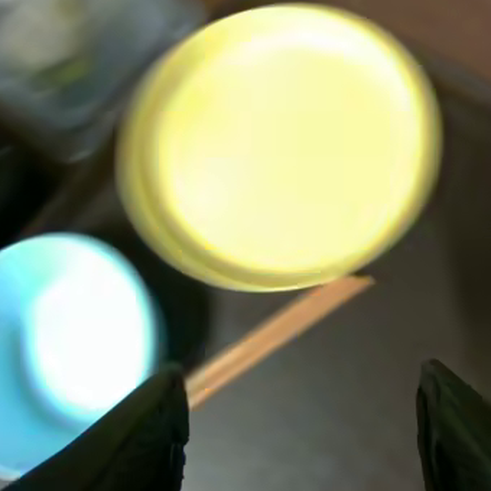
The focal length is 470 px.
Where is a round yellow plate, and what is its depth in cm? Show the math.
Pixel: (279, 137)
Opposite edges: (278, 6), (278, 289)
Span in the image = 289 - 6 = 283 px
Real span ≈ 18.2 cm
Depth = focal length · real span / span in the image = 470 · 18.2 / 283 = 30.2 cm
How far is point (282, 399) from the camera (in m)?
0.27
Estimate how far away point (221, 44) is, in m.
0.31
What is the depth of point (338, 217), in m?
0.28
